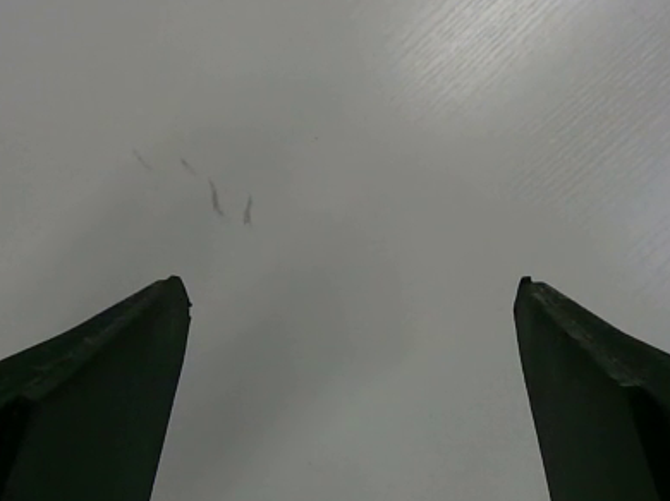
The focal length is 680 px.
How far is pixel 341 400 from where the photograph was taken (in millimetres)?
356

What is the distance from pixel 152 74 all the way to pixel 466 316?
0.641 ft

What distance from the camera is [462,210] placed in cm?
33.2

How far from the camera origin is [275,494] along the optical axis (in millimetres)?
369

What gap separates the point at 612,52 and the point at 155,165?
22.9cm

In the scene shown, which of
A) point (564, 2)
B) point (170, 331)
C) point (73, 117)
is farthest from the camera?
point (73, 117)

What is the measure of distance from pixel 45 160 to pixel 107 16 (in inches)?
3.00

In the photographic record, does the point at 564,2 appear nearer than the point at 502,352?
Yes

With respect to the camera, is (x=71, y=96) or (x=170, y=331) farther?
(x=71, y=96)

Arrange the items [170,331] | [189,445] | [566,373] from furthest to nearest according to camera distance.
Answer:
[189,445] > [170,331] > [566,373]

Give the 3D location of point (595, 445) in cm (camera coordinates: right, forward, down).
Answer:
(3.8, 9.6, 2.8)

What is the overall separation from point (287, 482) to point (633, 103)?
0.264 meters

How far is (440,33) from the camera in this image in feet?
1.027

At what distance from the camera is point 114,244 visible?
342 mm

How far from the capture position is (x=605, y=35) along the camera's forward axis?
0.310 m

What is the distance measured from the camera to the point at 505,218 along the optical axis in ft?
1.088

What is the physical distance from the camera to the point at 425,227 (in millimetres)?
334

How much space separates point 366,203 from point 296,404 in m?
0.112

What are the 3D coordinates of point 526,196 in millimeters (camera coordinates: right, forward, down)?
(95, 329, -27)

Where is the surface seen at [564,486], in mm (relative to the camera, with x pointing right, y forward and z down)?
(39, 114, 40)

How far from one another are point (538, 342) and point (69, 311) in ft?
0.924

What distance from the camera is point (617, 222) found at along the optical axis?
12.99 inches

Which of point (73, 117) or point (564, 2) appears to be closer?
point (564, 2)
